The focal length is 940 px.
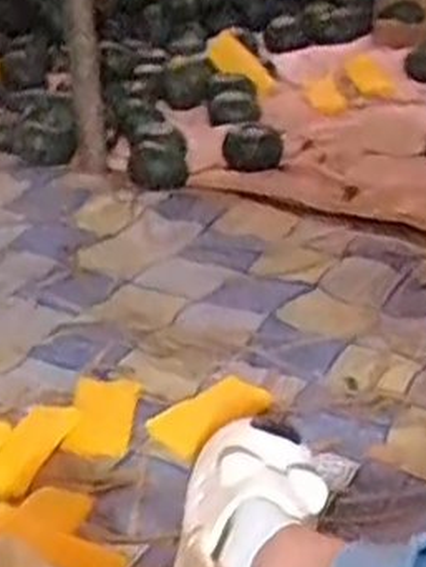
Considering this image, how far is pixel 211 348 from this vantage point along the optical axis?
1.08 m

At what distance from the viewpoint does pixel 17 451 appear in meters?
0.89

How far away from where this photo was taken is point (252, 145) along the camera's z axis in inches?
57.55

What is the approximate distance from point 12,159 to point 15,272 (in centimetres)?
32.0

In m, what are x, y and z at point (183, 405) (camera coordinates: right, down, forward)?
(-0.031, 0.126, 0.963)

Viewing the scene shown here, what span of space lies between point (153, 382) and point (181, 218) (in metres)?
0.33

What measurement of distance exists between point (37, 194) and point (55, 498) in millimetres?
631

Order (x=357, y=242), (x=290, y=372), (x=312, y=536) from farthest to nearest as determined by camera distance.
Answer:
(x=357, y=242), (x=290, y=372), (x=312, y=536)

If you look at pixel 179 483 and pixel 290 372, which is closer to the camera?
pixel 179 483

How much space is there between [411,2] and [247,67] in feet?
1.25

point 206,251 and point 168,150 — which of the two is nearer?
point 206,251

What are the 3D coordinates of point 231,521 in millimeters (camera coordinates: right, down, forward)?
(15, 188, 730)

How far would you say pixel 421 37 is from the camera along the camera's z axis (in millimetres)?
1836

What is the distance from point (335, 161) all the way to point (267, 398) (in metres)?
0.61

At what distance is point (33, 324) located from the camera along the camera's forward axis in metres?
1.12

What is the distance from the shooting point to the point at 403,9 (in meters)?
1.81

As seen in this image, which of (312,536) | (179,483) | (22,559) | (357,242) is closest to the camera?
(22,559)

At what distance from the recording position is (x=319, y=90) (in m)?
1.65

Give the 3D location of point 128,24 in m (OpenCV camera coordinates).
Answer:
(-0.149, -0.451, 1.688)

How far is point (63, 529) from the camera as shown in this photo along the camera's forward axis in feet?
2.59

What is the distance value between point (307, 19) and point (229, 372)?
0.94 m

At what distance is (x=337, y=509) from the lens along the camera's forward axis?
85.8cm

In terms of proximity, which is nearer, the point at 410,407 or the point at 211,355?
the point at 410,407
